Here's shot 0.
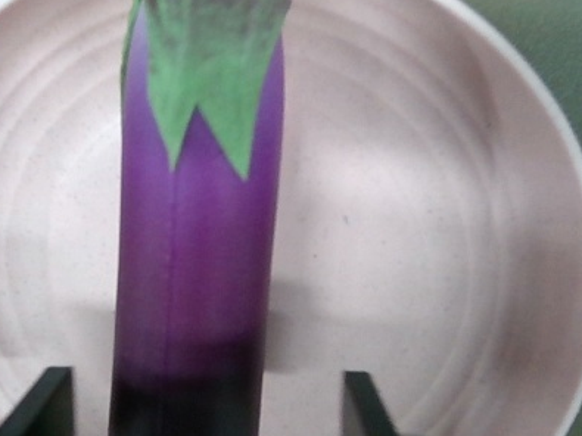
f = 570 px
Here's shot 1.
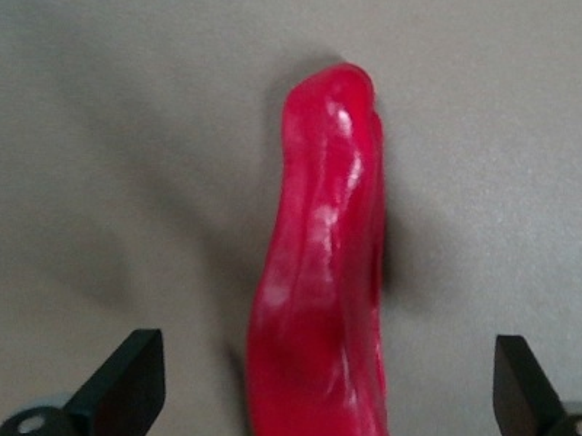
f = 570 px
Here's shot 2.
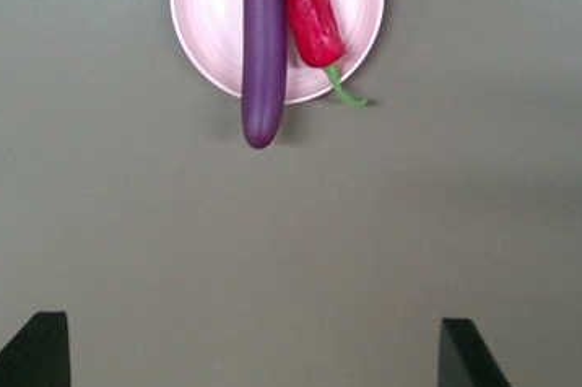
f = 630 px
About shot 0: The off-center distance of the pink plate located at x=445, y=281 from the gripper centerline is 7.0 cm right.
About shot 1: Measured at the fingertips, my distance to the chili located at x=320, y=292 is 4.0 cm.
